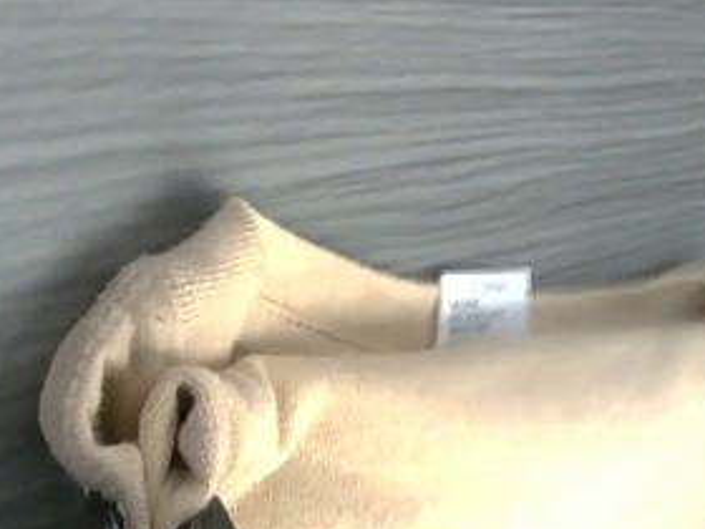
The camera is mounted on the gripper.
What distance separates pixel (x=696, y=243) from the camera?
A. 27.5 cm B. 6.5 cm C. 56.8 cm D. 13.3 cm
A
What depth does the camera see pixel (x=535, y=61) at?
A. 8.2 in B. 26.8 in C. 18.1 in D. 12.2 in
A
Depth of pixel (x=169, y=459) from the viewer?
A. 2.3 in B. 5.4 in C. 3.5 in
B
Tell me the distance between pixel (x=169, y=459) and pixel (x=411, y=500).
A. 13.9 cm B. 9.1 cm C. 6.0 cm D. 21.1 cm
C
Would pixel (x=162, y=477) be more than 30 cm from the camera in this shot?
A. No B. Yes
A
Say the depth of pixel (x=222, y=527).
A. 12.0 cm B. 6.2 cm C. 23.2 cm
A
